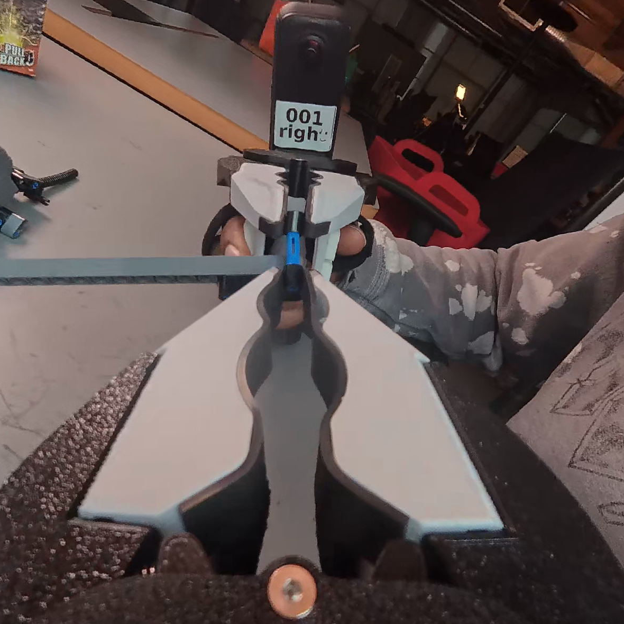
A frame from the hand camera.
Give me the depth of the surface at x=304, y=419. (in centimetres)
Roughly 28.2 cm.
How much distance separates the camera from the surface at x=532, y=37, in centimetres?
Somewhere near 481.2 cm.
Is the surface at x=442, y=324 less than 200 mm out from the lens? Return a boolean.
false
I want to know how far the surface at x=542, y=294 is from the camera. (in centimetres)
Depth: 36.1 cm.
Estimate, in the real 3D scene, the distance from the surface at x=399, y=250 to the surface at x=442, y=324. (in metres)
It comes to 0.079 m.
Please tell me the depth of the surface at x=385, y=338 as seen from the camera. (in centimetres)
The depth is 10.2 cm.
